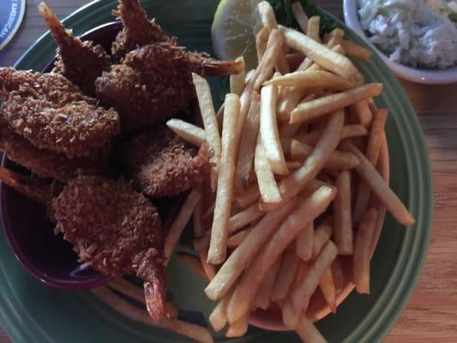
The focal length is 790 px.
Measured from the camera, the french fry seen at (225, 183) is 0.438 m away.
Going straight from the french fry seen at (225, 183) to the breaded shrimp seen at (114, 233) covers 0.067 m.
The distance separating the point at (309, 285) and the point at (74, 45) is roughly 0.198 m.
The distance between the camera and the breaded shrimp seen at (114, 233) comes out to 0.435 m.
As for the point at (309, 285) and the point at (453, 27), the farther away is the point at (453, 27).
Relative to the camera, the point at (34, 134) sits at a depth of 0.436 m.
